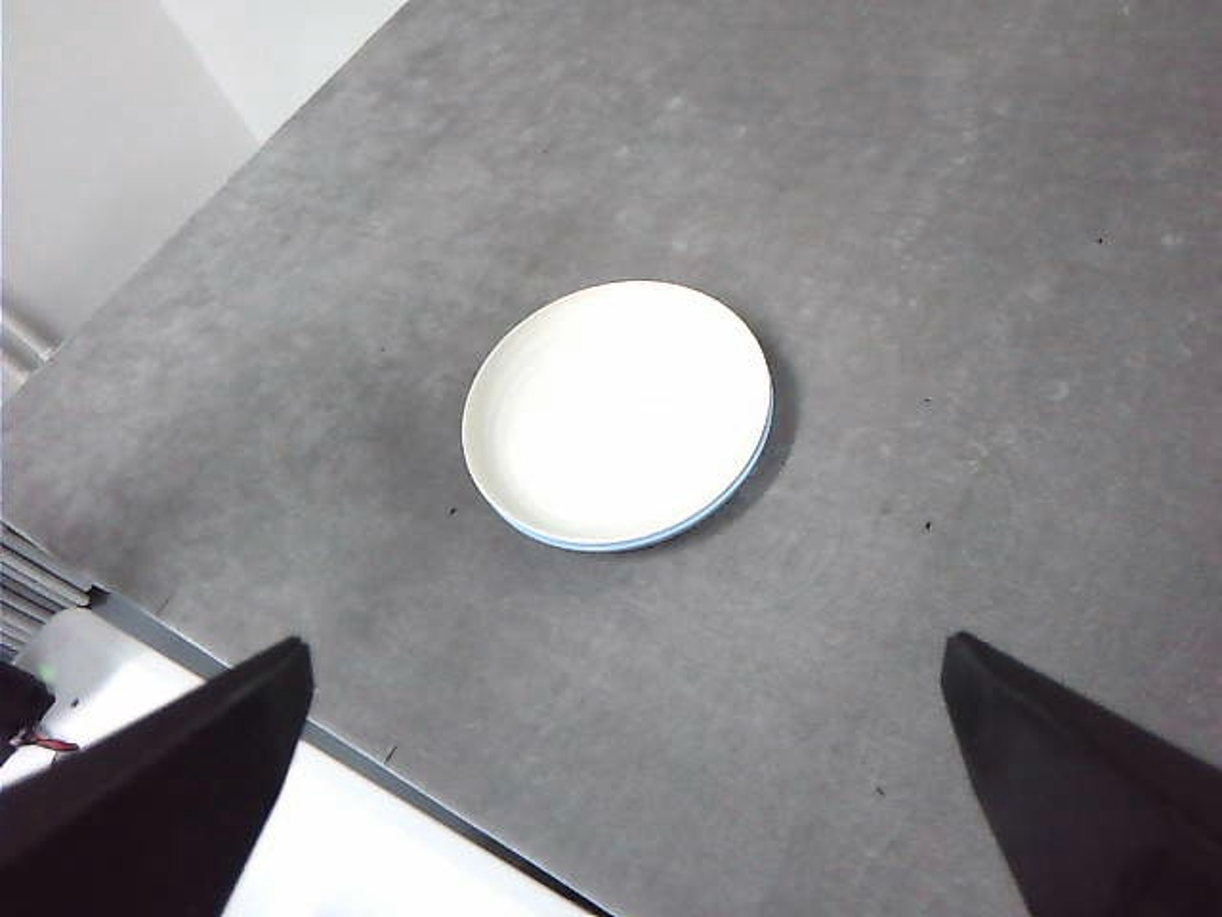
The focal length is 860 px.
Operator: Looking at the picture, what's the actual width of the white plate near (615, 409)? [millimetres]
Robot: That'd be about 205 mm.
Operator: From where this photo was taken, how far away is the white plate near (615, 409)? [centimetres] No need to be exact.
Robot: Approximately 57 cm.
